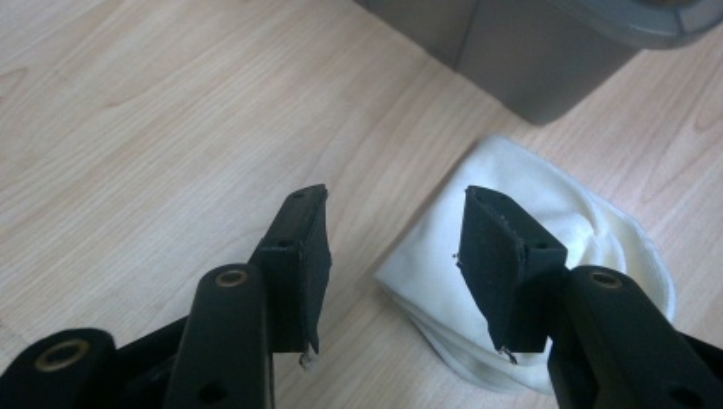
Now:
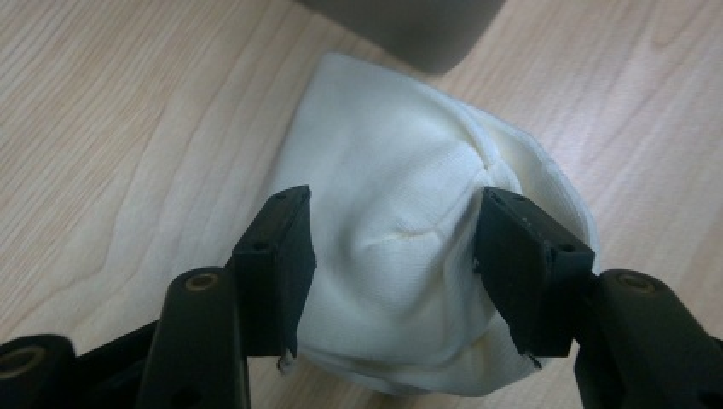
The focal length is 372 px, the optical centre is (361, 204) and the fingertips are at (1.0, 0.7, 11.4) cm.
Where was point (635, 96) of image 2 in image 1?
[681, 160]
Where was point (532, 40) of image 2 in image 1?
[608, 112]
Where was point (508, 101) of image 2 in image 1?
[589, 150]
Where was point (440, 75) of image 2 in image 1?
[541, 127]
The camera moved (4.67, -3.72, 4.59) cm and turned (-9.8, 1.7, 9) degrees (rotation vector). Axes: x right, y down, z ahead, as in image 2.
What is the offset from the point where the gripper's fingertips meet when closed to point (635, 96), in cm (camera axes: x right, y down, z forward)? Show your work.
Match in image 1: (681, 160)
Lens distortion: small
Corrected for the turn = (681, 160) rotated by (9.8, -1.7, -9) degrees = (661, 45)
Disparity in y = 45 - 96 = -51 px
Pixels from centre = 45 - 204 = -159 px
Depth = (focal length * move down - pixels from centre * move ahead) / disparity = (372 * (-3.72) - (-159) * 4.59) / (-51) = (-1383.84 - (-729.81)) / (-51) = -654.03 / (-51) = 12.8 cm
Right of the camera: about 9.6 cm
Down from the camera: about -3.8 cm
Offset = (right, down, depth) - fingertips = (9.6, -3.8, 12.8) - (1.0, 0.7, 11.4) = (8.6, -4.5, 1.4) cm
Would the fingertips close on that exact spot? no
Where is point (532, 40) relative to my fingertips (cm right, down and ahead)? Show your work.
Match in image 1: (608, 112)
Lens distortion: small
Corrected for the turn = (608, 112) rotated by (9.8, -1.7, -9) degrees = (585, 4)
Disparity in x = 585 - 532 = 53 px
Pixels from centre = 585 - 361 = 224 px
Depth = (focal length * move right - pixels from centre * move ahead) / disparity = (372 * 4.67 - 224 * 4.59) / 53 = (1737.24 - 1028.16) / 53 = 709.08 / 53 = 13.4 cm
Right of the camera = (x - centre x) * depth / focal length = (532 - 361) * 13.4 / 372 = 6.2 cm
Down from the camera = (y - centre y) * depth / focal length = (40 - 204) * 13.4 / 372 = -5.9 cm
Offset = (right, down, depth) - fingertips = (6.2, -5.9, 13.4) - (1.0, 0.7, 11.4) = (5.2, -6.6, 2.0) cm
Would the fingertips close on that exact spot? no
